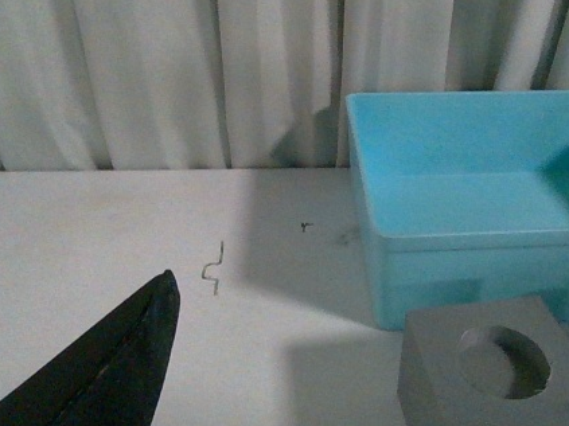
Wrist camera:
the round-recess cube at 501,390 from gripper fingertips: 0.23m
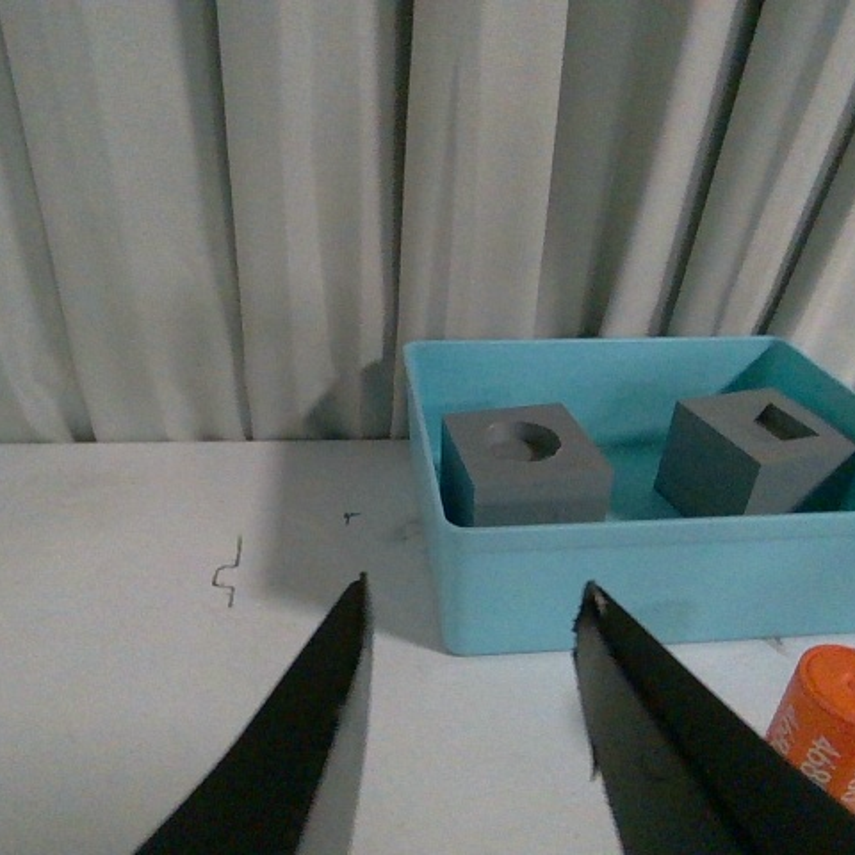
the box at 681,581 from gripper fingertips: 0.34m
